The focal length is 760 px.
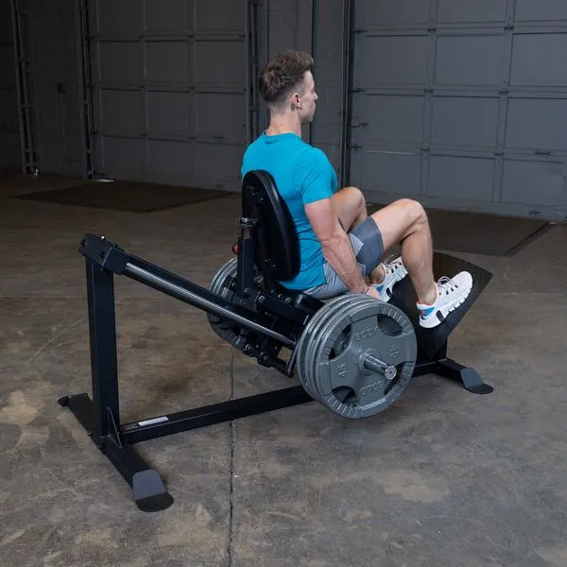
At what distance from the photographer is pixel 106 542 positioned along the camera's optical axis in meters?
2.08

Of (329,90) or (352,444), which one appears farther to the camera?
(329,90)

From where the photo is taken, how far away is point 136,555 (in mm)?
2023

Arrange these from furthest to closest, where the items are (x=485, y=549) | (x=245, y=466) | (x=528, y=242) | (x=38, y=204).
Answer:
(x=38, y=204), (x=528, y=242), (x=245, y=466), (x=485, y=549)

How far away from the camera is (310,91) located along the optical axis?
2.58 metres

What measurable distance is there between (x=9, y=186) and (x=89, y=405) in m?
6.20

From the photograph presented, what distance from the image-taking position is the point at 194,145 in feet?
27.6

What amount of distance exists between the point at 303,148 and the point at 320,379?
76 cm

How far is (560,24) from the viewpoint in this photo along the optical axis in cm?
630

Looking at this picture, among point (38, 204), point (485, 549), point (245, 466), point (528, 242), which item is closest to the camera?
point (485, 549)

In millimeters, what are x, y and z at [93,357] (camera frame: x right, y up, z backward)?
(-613, -239, -2453)

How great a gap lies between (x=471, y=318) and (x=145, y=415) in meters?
1.89

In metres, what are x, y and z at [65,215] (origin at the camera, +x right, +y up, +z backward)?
(-1.93, 0.60, -6.76)

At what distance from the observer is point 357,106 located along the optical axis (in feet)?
24.2

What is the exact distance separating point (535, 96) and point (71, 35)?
5.30 m

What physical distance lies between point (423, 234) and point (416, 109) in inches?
179

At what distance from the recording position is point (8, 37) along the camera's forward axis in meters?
9.25

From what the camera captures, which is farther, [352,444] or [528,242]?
[528,242]

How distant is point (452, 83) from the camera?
6867mm

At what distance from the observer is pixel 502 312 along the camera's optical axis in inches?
161

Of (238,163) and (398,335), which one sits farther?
(238,163)

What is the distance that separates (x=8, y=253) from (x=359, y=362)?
3.57 m

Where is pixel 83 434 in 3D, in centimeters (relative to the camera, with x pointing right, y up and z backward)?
(-71, -53, -270)
